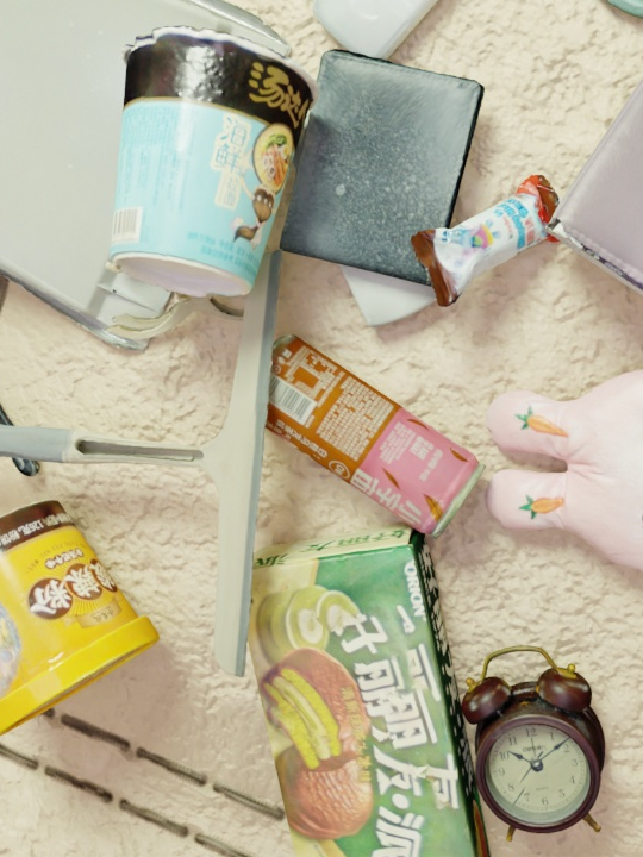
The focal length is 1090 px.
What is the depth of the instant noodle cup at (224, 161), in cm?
60.1
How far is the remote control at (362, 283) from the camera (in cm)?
66.0
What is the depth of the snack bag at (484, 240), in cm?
62.6
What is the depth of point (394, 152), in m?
0.626
